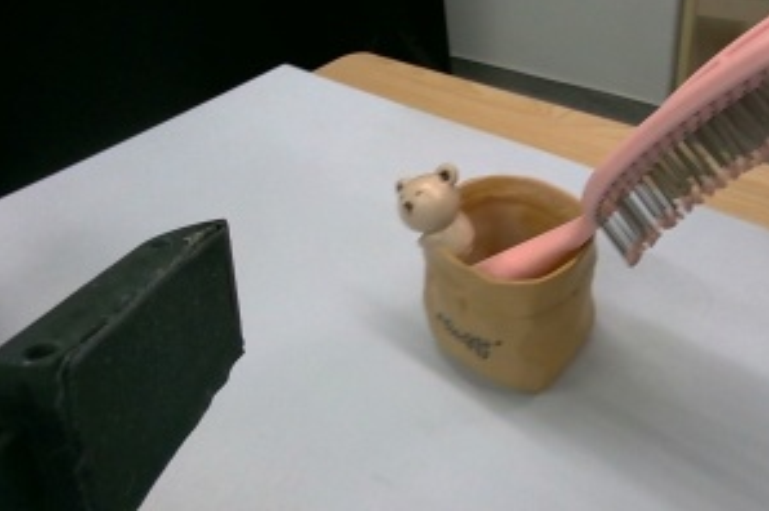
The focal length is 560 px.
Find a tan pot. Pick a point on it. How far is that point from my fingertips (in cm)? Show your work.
Where the fingertips would meet: at (505, 233), depth ~ 11.2 cm
Tan pot: at (509, 323), depth ~ 23.3 cm
Ahead = object depth - fingertip depth = 23.3 - 11.2 = 12.1 cm
Right of the fingertips ~ 1.1 cm
Down from the fingertips ~ 4.5 cm
Distance = sqrt(ahead**2 + right**2 + down**2) = sqrt(12.1**2 + 1.1**2 + 4.5**2) = 13.0 cm
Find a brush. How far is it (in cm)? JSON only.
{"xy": [718, 130], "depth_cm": 16.5}
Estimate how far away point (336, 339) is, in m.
0.307
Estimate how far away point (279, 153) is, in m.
0.475
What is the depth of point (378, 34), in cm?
161.4
